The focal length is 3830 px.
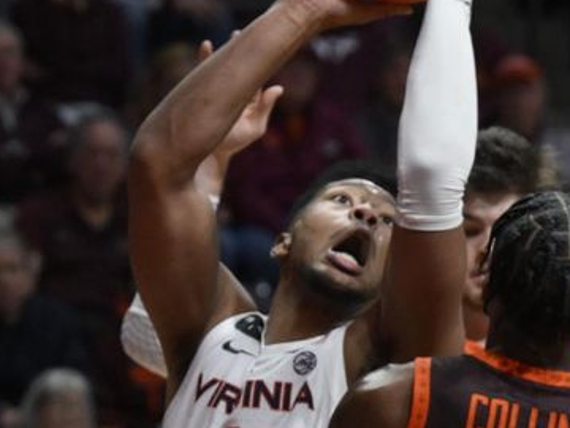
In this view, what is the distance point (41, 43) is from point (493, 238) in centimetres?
1190

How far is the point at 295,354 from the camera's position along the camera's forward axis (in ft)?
23.4

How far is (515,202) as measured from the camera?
23.1ft

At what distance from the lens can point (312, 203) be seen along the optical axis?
24.4ft

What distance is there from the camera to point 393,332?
6658 mm

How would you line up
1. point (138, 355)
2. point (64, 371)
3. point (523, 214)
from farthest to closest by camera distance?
point (64, 371) > point (138, 355) > point (523, 214)

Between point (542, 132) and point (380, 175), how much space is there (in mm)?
10804

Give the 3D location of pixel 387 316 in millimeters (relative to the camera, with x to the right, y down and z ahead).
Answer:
(177, 177, 6652)

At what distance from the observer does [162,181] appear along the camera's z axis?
6.98 m

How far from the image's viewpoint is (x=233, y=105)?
692cm

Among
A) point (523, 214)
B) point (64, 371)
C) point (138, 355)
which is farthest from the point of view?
point (64, 371)

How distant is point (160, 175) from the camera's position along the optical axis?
6.96 meters

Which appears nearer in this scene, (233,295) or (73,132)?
(233,295)

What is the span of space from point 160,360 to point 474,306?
680 millimetres

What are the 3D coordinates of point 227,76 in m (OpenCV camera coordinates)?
(-0.10, -0.25, 6.90)

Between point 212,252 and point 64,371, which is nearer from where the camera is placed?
point 212,252

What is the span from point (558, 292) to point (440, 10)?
0.58 m

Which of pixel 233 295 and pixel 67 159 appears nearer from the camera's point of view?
pixel 233 295

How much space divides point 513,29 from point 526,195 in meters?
13.4

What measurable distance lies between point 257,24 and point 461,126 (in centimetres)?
68

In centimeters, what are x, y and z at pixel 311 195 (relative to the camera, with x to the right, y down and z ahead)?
(5, -4, 756)

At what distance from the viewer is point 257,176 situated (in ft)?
57.1

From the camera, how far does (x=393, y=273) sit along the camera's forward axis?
21.3 feet
